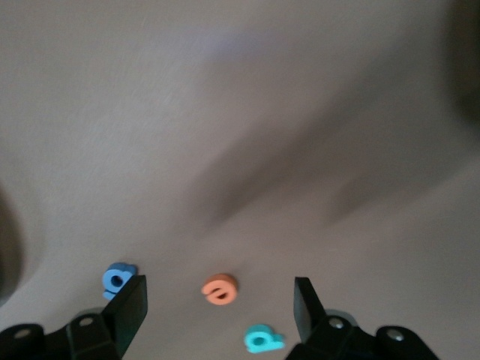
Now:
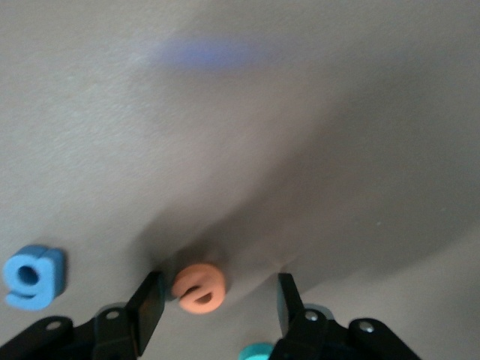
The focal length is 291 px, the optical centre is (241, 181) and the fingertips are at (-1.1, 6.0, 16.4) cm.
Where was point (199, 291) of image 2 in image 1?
[219, 291]
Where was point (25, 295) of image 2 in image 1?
[113, 292]
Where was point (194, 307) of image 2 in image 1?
[216, 301]
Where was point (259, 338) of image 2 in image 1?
[259, 321]
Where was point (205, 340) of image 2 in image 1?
[223, 321]
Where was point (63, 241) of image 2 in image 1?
[136, 260]
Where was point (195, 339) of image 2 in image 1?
[216, 321]
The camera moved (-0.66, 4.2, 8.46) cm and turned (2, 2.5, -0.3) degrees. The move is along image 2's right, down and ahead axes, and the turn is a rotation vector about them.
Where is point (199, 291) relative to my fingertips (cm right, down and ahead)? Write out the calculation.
Match in image 1: (219, 291)
Lens distortion: small
Without the rotation = (219, 291) rotated by (-2, -2.5, 0.3) degrees = (205, 303)
Parallax in y = 303 - 291 = 12 px
Pixels from centre = 303 - 181 = 122 px
Depth = (focal length × move down - pixels from centre × move ahead) / parallax = (291 × 4.2 - 122 × 8.46) / 12 = (1222.2 - 1032.12) / 12 = 190.08 / 12 = 15.8 cm
Right of the camera = (x - centre x) × depth / focal length = (199 - 241) × 15.8 / 291 = -2.3 cm
Down from the camera = (y - centre y) × depth / focal length = (291 - 181) × 15.8 / 291 = 6.0 cm
Offset = (right, down, depth) - fingertips = (-2.3, 6.0, 15.8) - (-1.1, 6.0, 16.4) = (-1.2, 0.0, -0.6) cm
If I closed now, would that point be between the fingertips? yes
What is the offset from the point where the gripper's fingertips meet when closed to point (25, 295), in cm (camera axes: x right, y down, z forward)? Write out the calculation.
Match in image 1: (113, 292)
Lens distortion: small
Without the rotation = (113, 292) rotated by (-2, -2.5, 0.3) degrees = (95, 306)
Parallax in x = 95 - 25 = 70 px
Pixels from centre = 95 - 241 = -146 px
Depth = (focal length × move right - pixels from centre × move ahead) / parallax = (291 × (-0.66) - (-146) × 8.46) / 70 = (-192.06 - (-1235.16)) / 70 = 1043.1 / 70 = 14.9 cm
Right of the camera ≈ -11.2 cm
Down from the camera ≈ 5.9 cm
Offset = (right, down, depth) - fingertips = (-11.2, 5.9, 14.9) - (-1.1, 6.0, 16.4) = (-10.1, -0.1, -1.5) cm
If I closed now, would that point be between the fingertips? no
